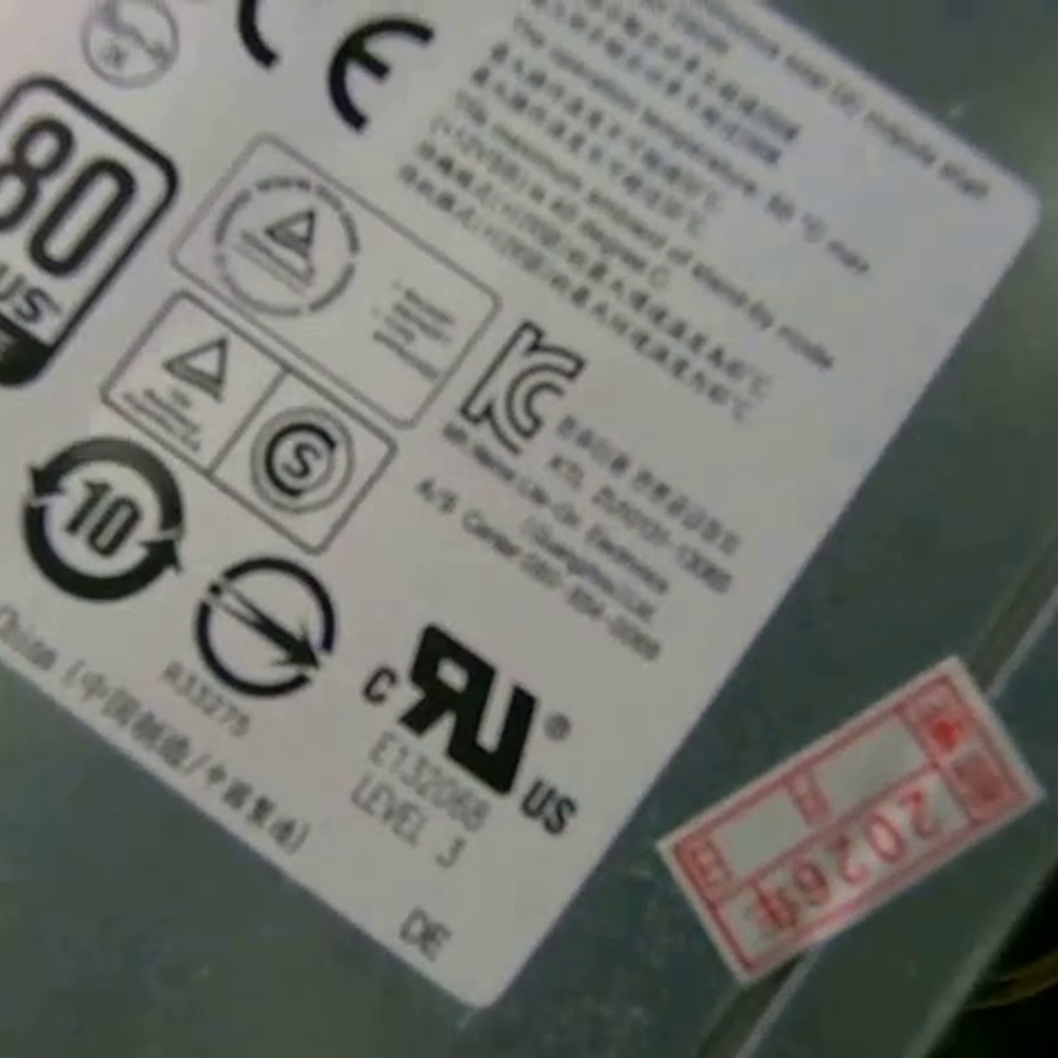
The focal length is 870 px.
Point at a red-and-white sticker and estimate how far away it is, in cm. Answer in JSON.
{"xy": [924, 772], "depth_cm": 3.6}
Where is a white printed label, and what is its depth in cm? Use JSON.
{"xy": [375, 391], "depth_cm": 3.7}
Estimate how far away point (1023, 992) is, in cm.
11.4
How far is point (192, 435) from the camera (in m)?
0.037
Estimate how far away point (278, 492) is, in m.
0.037
